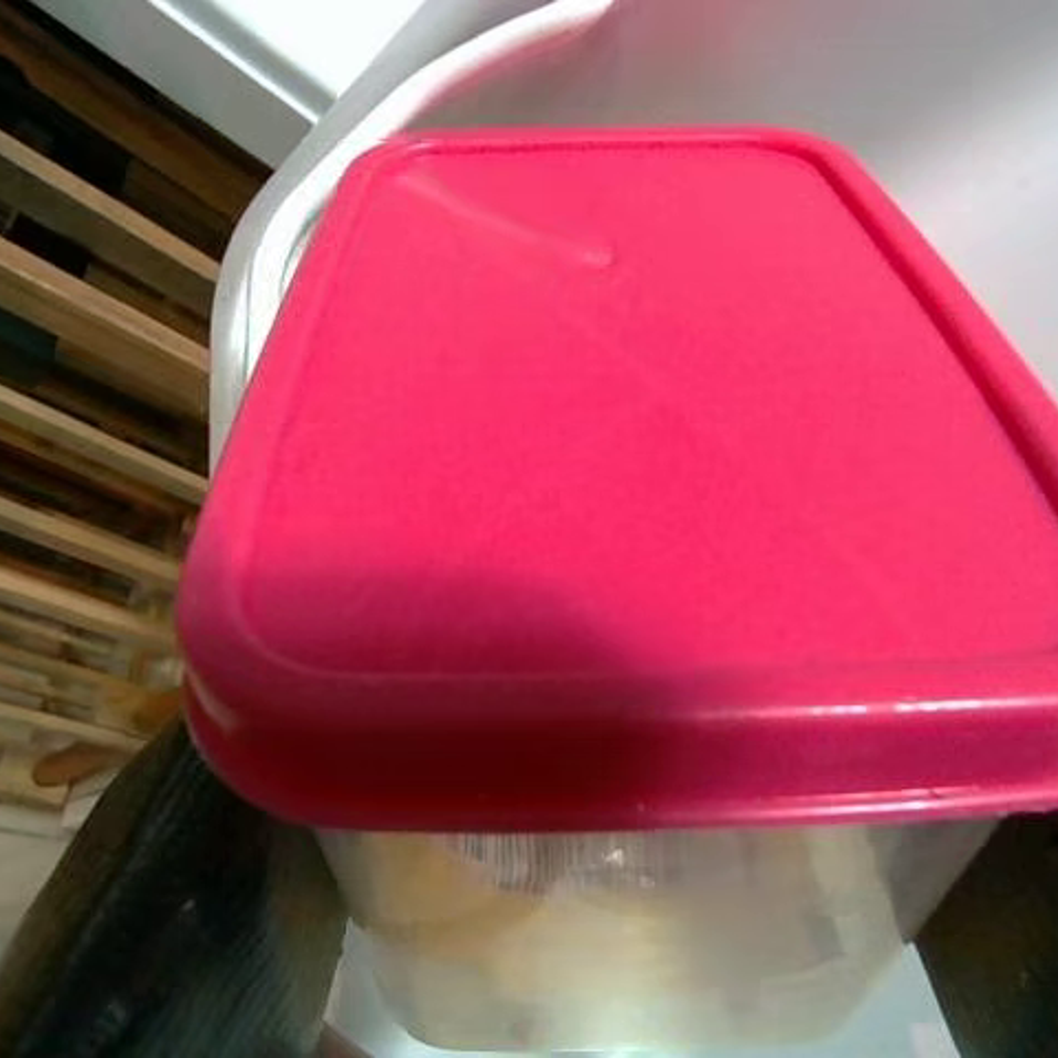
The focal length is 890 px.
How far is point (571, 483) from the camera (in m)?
0.06
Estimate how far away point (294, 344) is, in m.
0.07
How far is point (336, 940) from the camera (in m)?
0.08
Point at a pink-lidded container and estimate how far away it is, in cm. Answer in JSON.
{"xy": [664, 574], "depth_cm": 5.7}
